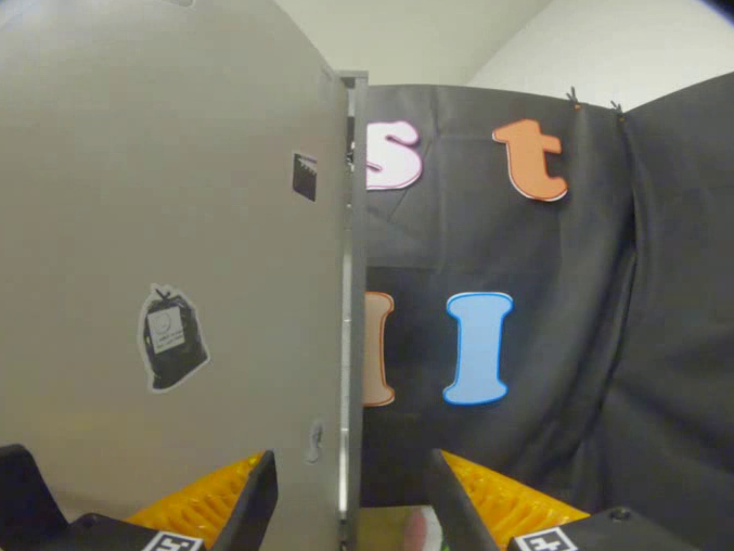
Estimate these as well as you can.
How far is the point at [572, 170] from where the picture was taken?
0.773 meters
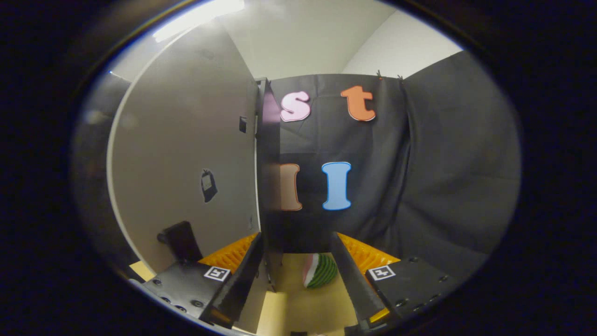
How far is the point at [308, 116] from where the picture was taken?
0.808 meters
